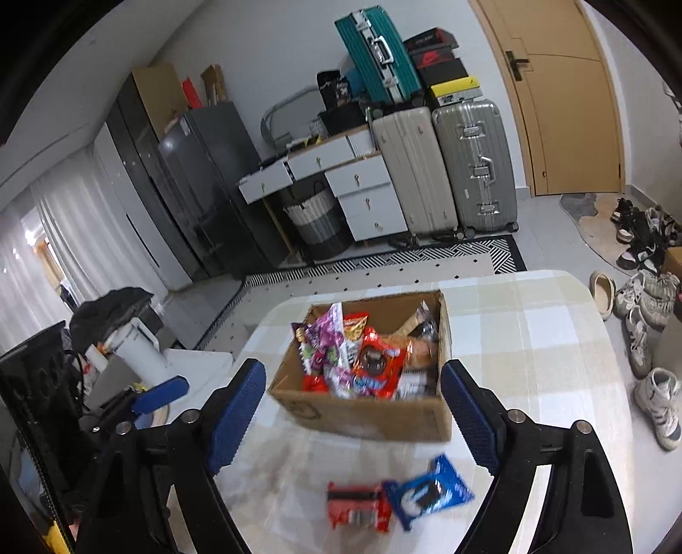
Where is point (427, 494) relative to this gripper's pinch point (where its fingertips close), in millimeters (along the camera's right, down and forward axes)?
(70, 151, 57)

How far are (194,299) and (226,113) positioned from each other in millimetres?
1844

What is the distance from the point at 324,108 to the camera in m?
1.419

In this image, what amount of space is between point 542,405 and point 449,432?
12.0 cm

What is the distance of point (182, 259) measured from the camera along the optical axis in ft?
7.651

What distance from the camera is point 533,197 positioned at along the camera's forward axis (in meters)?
1.433

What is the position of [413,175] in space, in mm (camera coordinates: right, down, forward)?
(312, -614, 1219)

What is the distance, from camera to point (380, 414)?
0.732 feet

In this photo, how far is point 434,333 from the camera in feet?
0.956

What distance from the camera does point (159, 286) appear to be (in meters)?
2.711

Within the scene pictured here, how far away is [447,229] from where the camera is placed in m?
1.359

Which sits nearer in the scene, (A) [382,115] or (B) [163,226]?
(A) [382,115]

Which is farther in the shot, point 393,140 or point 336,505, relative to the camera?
point 393,140

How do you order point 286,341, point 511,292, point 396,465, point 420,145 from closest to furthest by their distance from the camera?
point 396,465, point 511,292, point 286,341, point 420,145

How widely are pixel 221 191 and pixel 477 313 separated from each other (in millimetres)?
1836

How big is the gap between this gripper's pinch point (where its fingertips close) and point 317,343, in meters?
0.193

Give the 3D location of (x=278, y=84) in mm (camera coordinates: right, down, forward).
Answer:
(-539, -1537, 1385)

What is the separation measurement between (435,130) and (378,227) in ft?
2.189

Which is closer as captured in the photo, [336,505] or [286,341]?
[336,505]

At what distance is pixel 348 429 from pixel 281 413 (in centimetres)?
14.1

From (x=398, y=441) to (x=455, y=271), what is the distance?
3.362ft

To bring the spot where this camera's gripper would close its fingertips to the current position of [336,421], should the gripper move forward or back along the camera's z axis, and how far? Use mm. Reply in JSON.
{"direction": "forward", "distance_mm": 134}

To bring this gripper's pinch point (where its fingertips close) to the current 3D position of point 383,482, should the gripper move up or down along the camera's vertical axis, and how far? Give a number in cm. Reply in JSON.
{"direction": "down", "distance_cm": 15.8}

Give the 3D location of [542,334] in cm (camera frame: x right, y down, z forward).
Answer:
(26.3, 5.4, 28.9)

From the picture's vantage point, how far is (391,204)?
138.3cm

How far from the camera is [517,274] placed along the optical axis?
39.4 cm

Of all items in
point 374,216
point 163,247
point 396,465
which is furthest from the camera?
point 163,247
